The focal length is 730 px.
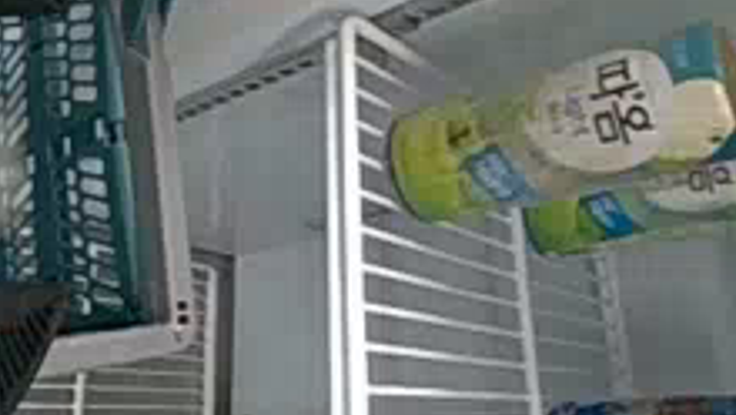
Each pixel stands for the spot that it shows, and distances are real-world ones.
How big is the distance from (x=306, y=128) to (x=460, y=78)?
0.405 feet

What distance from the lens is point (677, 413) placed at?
38.8 cm

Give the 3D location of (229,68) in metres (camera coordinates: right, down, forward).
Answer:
(-0.081, -0.081, 0.411)

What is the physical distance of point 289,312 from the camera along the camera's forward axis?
79.1 centimetres

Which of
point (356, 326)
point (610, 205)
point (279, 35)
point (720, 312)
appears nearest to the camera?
point (356, 326)

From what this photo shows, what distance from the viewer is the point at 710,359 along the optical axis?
53.9 cm

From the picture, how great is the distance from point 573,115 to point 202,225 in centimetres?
50.6

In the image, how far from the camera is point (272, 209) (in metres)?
0.68

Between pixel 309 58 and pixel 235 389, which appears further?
pixel 235 389

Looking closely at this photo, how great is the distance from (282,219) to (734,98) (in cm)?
50.1

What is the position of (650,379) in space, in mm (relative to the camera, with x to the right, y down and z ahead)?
(204, 124, 558)

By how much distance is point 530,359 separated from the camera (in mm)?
431

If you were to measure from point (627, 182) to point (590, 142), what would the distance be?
28 millimetres

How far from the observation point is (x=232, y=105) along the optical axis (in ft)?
1.52

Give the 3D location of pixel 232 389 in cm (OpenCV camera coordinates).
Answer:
(-15.4, 20.4, 82.7)

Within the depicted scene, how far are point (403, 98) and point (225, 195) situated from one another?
0.29 metres

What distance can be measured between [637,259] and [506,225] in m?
0.16

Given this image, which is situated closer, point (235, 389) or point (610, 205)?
point (610, 205)

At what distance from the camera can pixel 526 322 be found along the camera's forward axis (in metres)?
0.44

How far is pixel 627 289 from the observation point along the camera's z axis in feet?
1.91

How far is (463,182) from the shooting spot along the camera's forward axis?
1.074 ft

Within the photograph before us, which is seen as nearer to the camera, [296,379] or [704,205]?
[704,205]

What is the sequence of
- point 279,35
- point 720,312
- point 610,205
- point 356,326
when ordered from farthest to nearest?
point 720,312, point 610,205, point 279,35, point 356,326
